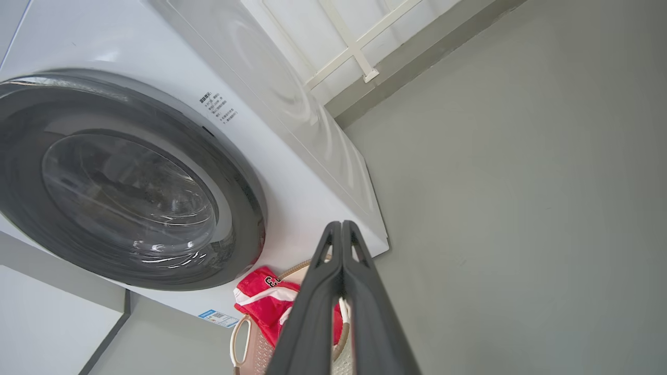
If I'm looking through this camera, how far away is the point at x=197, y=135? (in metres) 0.365 metres.
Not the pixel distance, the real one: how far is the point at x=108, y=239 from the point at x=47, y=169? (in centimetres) 19.8 centimetres.
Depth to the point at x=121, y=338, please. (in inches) 63.0 inches.
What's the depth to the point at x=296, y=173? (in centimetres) 47.0 centimetres.
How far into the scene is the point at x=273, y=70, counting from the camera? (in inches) 22.7 inches.
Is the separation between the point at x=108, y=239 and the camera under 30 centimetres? No.
